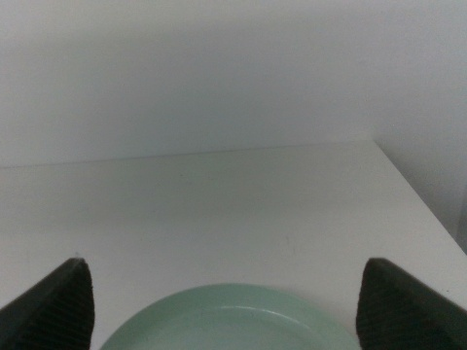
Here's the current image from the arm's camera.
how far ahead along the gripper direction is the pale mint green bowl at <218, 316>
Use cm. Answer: 19.2 centimetres
